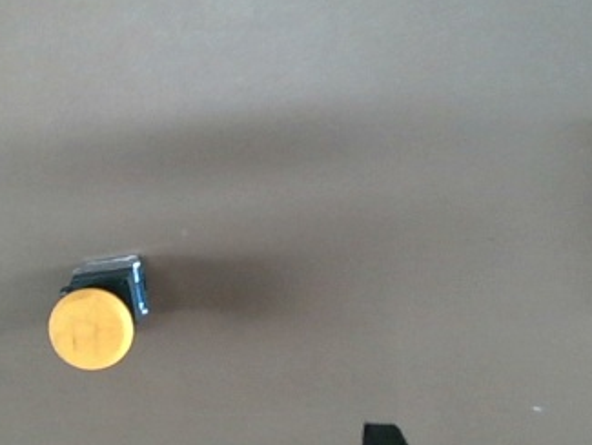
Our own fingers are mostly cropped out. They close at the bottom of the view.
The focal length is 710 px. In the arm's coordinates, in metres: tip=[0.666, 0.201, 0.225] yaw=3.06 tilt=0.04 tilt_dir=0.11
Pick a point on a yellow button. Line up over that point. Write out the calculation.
Yellow button: at (91, 327)
Where the gripper would land: (200, 241)
Gap right in the image ≈ -0.047 m
Gap up in the image ≈ -0.025 m
Image right, in the arm's axes = (cos(yaw), sin(yaw)) = (cos(3.06), sin(3.06)) = (-0.997, 0.082)
Image up, in the arm's axes = (-sin(yaw), cos(yaw)) = (-0.082, -0.997)
Move = gap right × image right + gap up × image up = -0.047 × (-0.997, 0.082) + (-0.025) × (-0.082, -0.997) = (0.049, 0.021) m
Goal = tip + move = (0.666, 0.201) + (0.049, 0.021) = (0.715, 0.222) m
Distance to move = √(0.049² + 0.021²) = 0.053 m
Lined up before the move (within 0.02 m)? 0.053 ≥ 0.02, so no
